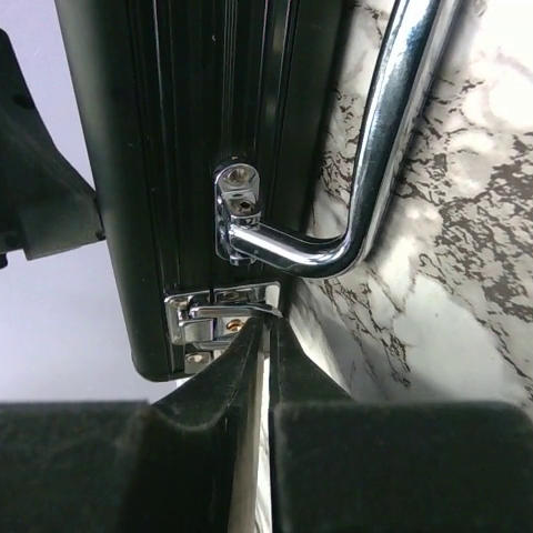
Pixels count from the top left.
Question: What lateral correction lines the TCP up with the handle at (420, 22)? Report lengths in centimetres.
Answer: right: 2.8

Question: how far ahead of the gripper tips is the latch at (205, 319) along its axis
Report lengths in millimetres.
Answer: 7

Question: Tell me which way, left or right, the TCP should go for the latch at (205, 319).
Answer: left

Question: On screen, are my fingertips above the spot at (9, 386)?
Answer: yes

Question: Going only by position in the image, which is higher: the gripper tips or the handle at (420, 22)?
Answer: the handle at (420, 22)

